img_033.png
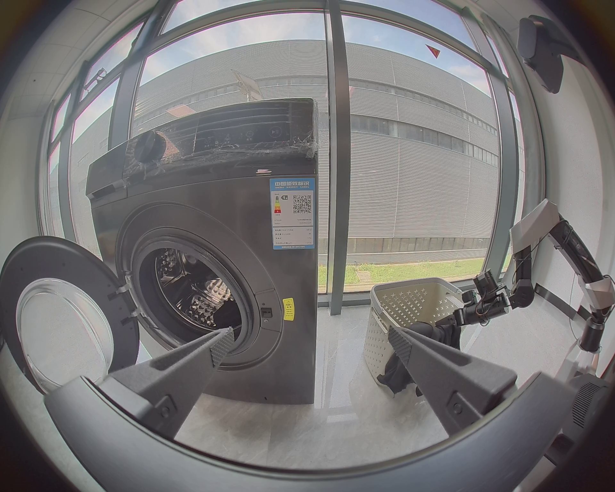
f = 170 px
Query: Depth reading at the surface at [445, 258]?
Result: 40.4 in
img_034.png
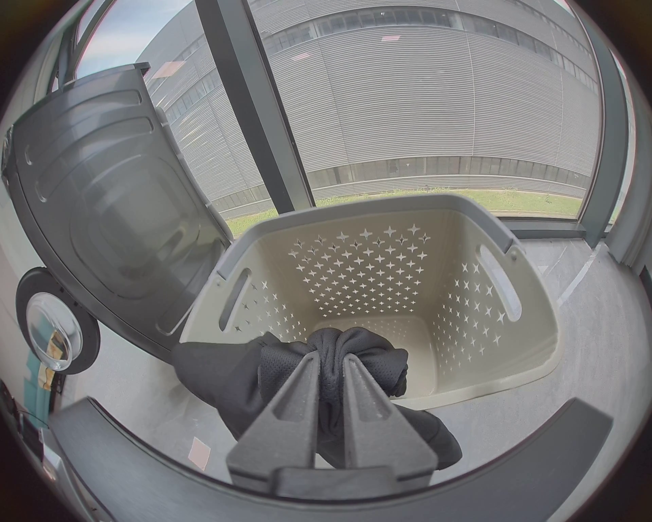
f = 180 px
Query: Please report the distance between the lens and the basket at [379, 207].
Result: 10.1 in
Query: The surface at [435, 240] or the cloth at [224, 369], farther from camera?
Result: the surface at [435, 240]
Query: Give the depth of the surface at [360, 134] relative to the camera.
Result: 18.9 in
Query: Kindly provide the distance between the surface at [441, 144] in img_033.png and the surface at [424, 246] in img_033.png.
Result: 26.7 in
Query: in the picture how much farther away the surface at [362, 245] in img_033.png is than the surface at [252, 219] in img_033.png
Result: 28.5 in
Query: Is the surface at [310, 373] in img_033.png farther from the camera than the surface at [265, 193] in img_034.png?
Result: nope
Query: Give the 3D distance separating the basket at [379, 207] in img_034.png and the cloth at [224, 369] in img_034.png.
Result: 10.6 in
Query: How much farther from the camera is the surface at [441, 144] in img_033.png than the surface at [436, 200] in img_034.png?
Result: 20.9 in
